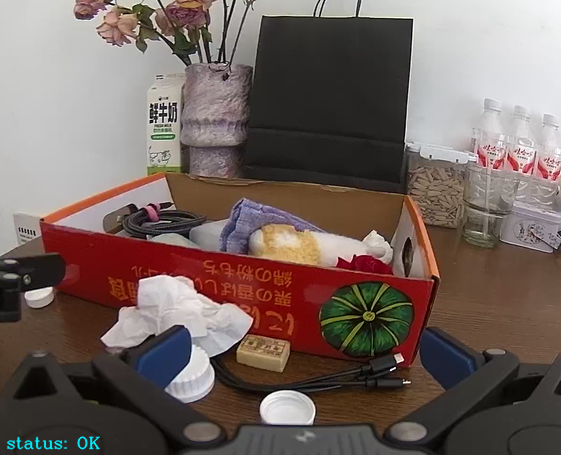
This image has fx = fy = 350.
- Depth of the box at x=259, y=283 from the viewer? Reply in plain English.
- About 21.9 centimeters.
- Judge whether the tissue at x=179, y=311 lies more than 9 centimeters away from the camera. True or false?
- true
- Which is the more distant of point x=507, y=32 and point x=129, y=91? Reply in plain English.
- Point x=129, y=91 is further.
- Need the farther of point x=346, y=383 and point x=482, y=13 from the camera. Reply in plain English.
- point x=482, y=13
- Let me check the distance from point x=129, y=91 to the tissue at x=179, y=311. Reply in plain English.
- Roughly 72.0 centimeters in a straight line.
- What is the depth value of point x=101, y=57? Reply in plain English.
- 73.9 centimeters from the camera.
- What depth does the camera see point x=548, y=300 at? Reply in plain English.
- About 30.1 centimeters.
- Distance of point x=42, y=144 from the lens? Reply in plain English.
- Looks like 88.2 centimeters.
